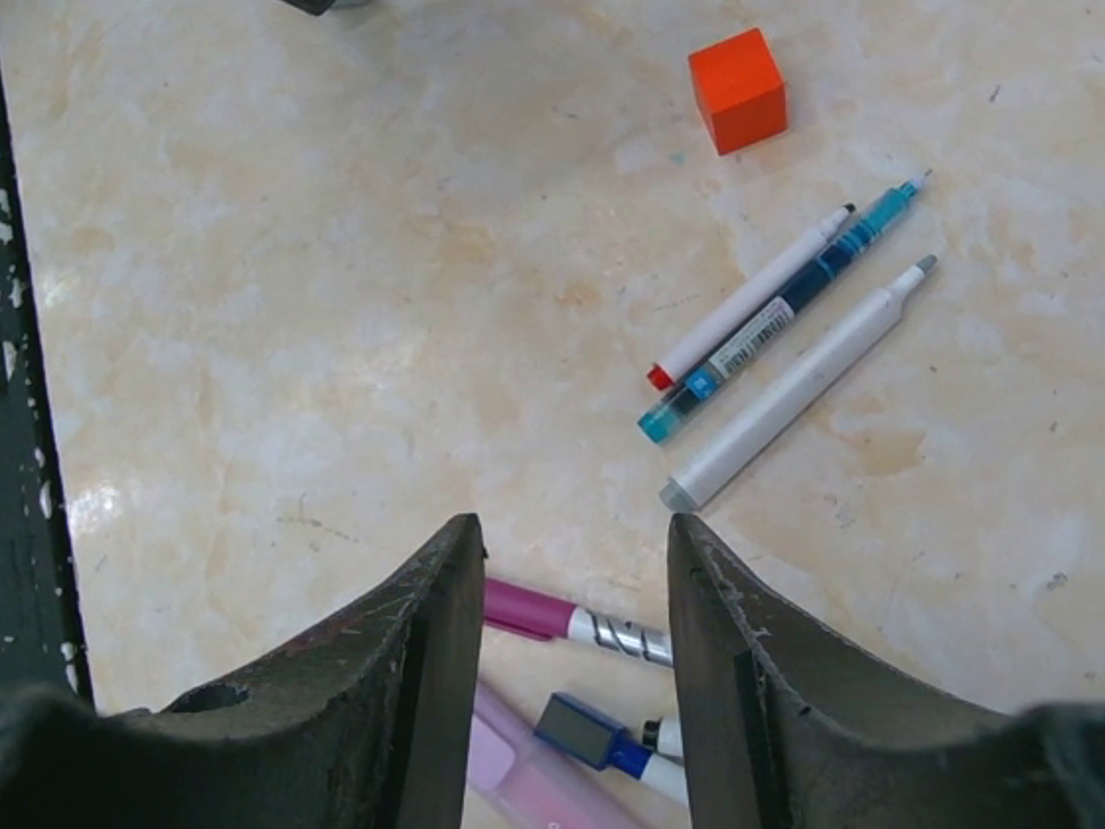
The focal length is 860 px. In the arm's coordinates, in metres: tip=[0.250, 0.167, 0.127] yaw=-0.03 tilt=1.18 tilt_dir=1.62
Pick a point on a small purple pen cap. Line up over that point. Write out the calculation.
Small purple pen cap: at (525, 612)
Spot straight below the gripper: (658, 601)
Gap right in the picture ≈ -0.040 m
Gap up in the picture ≈ -0.003 m
Picture right, in the arm's axes = (cos(yaw), sin(yaw)) = (cos(-0.03), sin(-0.03)) = (1.000, -0.030)
Picture up, in the arm's axes = (-sin(yaw), cos(yaw)) = (0.030, 1.000)
Move = gap right · picture right + gap up · picture up = -0.040 · (1.000, -0.030) + (-0.003) · (0.030, 1.000) = (-0.040, -0.002) m
Target = tip + move = (0.250, 0.167) + (-0.040, -0.002) = (0.210, 0.165) m
Length of the move = √((-0.040)² + (-0.002)²) = 0.040 m
Lined up before moving (within 0.02 m)? 0.040 ≥ 0.02, so no
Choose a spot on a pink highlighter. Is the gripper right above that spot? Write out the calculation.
Pink highlighter: at (525, 778)
Spot straight below the gripper: (658, 601)
Gap right in the picture ≈ -0.038 m
Gap up in the picture ≈ -0.049 m
Picture right, in the arm's axes = (cos(yaw), sin(yaw)) = (cos(-0.03), sin(-0.03)) = (1.000, -0.030)
Picture up, in the arm's axes = (-sin(yaw), cos(yaw)) = (0.030, 1.000)
Move = gap right · picture right + gap up · picture up = -0.038 · (1.000, -0.030) + (-0.049) · (0.030, 1.000) = (-0.039, -0.048) m
Target = tip + move = (0.250, 0.167) + (-0.039, -0.048) = (0.211, 0.119) m
Length of the move = √((-0.039)² + (-0.048)²) = 0.062 m
Lined up (within 0.02 m)? 0.062 ≥ 0.02, so no
